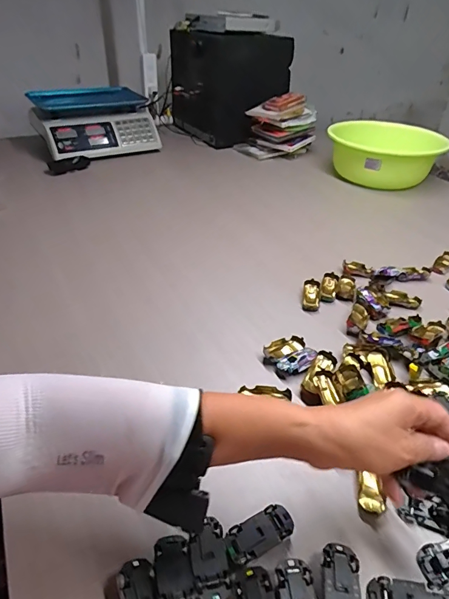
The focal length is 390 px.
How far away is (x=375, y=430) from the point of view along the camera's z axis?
0.955 feet

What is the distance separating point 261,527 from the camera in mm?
356

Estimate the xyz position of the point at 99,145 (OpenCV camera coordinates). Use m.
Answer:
(-0.377, -0.465, 1.189)

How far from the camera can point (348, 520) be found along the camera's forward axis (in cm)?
38.1

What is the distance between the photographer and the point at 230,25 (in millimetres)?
1117

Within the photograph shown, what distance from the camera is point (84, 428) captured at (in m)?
0.289

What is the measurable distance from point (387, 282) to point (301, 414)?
473 millimetres

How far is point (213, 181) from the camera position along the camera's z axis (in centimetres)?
137.6

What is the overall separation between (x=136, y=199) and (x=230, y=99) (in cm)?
42.5

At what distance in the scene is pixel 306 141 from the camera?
4.087ft

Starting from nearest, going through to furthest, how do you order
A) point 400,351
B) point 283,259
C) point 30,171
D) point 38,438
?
point 38,438
point 400,351
point 30,171
point 283,259

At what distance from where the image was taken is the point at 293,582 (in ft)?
1.051

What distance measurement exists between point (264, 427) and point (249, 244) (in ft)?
3.849

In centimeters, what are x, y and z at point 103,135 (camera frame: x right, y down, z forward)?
(-36.3, -49.0, 117.9)

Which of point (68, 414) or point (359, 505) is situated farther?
point (359, 505)

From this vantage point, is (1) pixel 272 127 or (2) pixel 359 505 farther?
(1) pixel 272 127

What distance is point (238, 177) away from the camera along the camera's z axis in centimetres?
138.3

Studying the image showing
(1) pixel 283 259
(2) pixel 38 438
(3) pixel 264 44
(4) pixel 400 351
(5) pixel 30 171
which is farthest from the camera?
(1) pixel 283 259

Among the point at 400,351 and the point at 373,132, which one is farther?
the point at 373,132

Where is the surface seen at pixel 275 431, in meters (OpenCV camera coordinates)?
(0.038, 0.099, 0.295)

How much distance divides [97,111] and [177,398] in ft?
4.013

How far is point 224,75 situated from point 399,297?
913 mm

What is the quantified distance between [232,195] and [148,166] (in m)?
0.299
